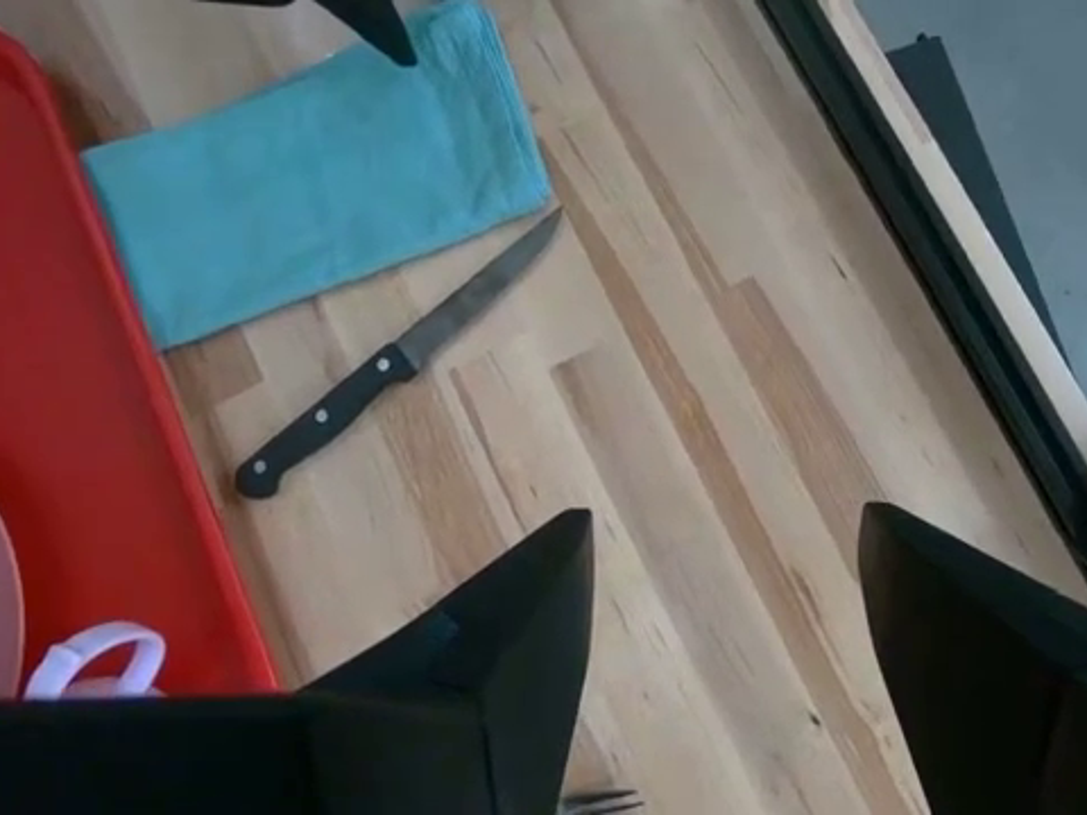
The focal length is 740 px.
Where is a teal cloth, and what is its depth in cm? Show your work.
Position in the image: (372, 159)
Edges: (118, 250), (519, 95)
Size in pixels = √((519 − 118)² + (250 − 95)²) = 430 px
Physical size ≈ 22.5 cm
Distance = focal length × physical size / size in pixels = 740 × 22.5 / 430 = 38.7 cm
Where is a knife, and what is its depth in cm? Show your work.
Position in the image: (397, 363)
Edges: (239, 493), (555, 232)
Size in pixels = √((555 − 239)² + (493 − 232)²) = 410 px
Physical size ≈ 20.4 cm
Distance = focal length × physical size / size in pixels = 740 × 20.4 / 410 = 36.8 cm
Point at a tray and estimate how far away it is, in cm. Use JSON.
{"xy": [44, 397], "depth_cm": 37.8}
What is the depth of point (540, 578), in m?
0.080
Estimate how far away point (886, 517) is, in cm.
10.0
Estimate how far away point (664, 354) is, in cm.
36.8
